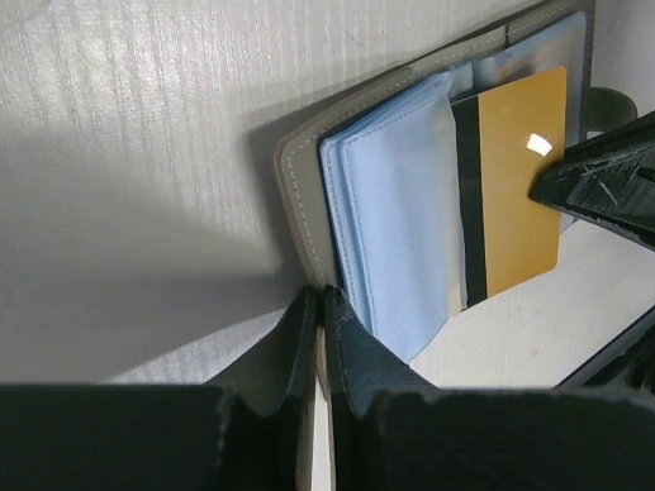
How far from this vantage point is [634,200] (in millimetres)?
175

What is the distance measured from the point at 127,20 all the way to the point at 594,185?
0.161 metres

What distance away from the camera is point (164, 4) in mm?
101

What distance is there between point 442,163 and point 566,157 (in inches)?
2.45

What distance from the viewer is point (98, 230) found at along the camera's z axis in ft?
0.355

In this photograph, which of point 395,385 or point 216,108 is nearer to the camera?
point 395,385

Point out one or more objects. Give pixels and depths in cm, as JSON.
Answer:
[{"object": "gold credit card", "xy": [523, 182], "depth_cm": 18.2}]

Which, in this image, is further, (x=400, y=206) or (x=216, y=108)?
(x=400, y=206)

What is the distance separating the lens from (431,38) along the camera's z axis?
0.488ft

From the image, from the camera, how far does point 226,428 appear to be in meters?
0.033

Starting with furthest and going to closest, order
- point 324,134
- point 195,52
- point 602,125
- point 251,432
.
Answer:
1. point 602,125
2. point 324,134
3. point 195,52
4. point 251,432

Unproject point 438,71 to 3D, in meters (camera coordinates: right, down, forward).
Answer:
(0.034, -0.054, 0.152)

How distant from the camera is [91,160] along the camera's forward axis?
0.103m

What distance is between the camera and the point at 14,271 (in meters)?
0.100

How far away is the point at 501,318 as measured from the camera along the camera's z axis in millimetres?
238

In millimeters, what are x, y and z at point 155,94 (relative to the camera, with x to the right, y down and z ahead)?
(-38, -33, 106)

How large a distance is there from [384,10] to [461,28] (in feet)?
0.111

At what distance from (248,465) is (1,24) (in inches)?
3.53
